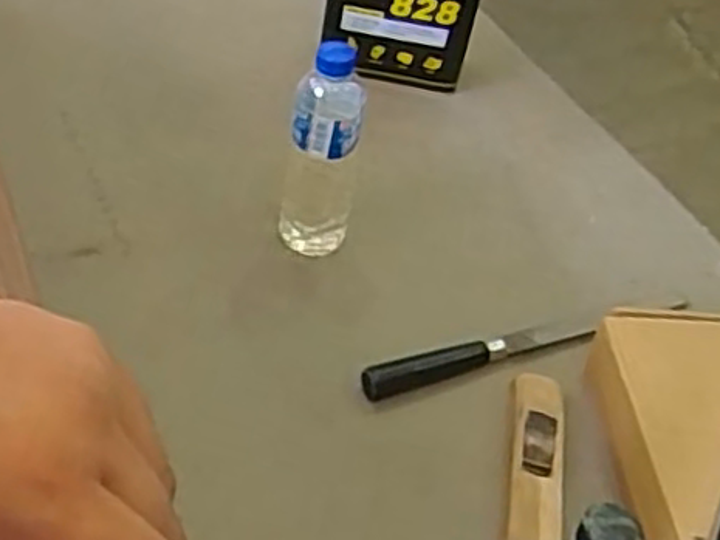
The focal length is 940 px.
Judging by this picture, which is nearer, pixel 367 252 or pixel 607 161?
pixel 367 252

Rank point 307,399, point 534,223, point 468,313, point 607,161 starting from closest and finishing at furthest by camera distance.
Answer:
1. point 307,399
2. point 468,313
3. point 534,223
4. point 607,161

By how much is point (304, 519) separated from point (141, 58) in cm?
58.4

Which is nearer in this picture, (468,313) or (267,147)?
(468,313)

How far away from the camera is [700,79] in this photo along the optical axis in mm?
1124

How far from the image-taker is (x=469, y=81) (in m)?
1.07

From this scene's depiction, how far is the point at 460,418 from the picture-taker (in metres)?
0.73

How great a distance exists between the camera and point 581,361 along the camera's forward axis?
2.657 ft

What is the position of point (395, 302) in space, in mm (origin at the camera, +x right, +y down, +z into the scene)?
(29, 25, 811)

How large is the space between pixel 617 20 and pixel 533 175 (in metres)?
0.35

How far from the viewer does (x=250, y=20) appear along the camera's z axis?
110.2 centimetres

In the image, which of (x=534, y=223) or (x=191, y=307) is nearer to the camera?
(x=191, y=307)

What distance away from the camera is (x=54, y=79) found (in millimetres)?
967

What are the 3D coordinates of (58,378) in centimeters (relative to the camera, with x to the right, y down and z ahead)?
(-8.2, 2.9, 25.5)

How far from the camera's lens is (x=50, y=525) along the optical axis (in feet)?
0.77

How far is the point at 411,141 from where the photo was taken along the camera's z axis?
0.97 metres

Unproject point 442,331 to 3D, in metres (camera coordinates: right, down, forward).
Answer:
(0.065, 0.048, 0.788)

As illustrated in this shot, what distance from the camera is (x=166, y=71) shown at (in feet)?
3.35

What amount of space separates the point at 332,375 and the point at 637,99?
1.820ft

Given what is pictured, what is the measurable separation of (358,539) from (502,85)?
584 millimetres

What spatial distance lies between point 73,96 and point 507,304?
48.8cm

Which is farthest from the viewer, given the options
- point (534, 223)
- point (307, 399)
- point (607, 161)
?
point (607, 161)

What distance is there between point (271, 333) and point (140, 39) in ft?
1.54
